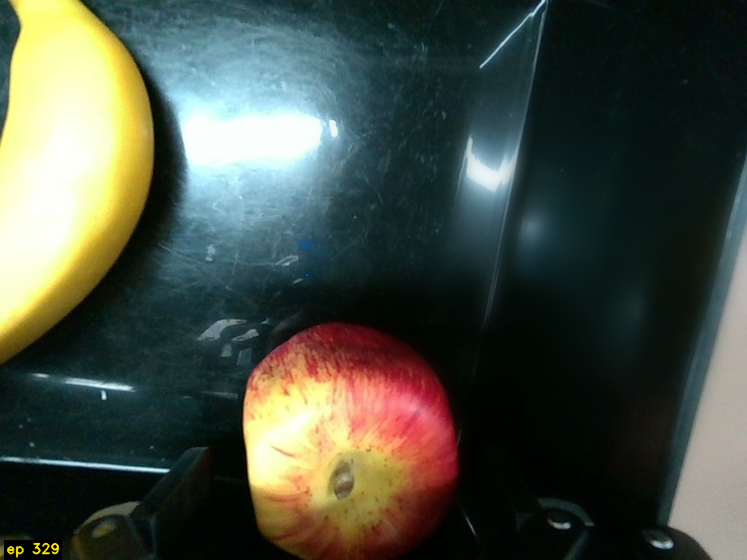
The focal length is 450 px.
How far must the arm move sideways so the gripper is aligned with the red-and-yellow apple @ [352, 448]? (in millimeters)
Right 3mm
